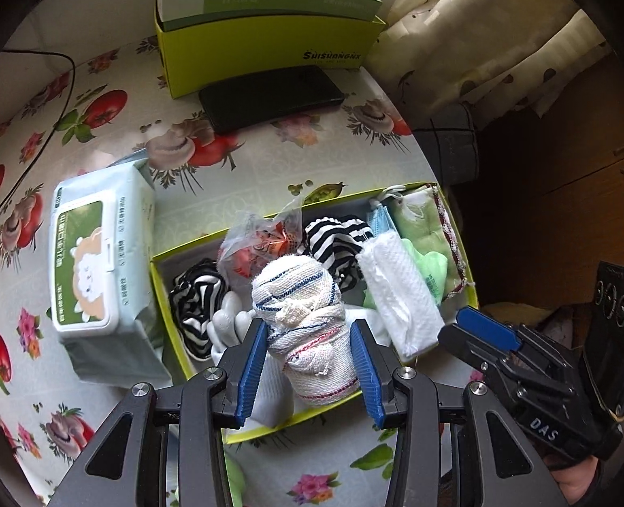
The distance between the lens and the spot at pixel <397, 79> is 309 mm.
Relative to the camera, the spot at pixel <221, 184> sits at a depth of 214 mm.
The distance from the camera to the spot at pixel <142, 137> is 199 mm.
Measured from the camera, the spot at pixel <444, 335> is 138 mm away.
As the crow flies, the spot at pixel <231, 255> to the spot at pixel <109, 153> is 192 mm.
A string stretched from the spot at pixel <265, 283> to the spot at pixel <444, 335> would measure 116 mm.
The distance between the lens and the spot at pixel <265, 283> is 119 mm.
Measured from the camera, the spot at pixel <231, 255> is 174 mm away.
